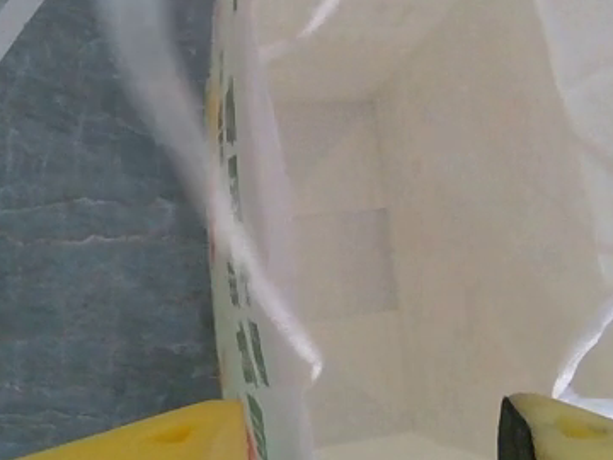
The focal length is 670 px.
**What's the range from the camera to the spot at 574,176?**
Its depth is about 222 mm.

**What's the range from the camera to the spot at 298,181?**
Its depth is about 409 mm.

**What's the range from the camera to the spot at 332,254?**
Its depth is about 408 mm.

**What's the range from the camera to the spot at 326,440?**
Its depth is about 391 mm.

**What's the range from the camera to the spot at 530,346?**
Its depth is about 266 mm.

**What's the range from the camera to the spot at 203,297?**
Its depth is about 395 mm.

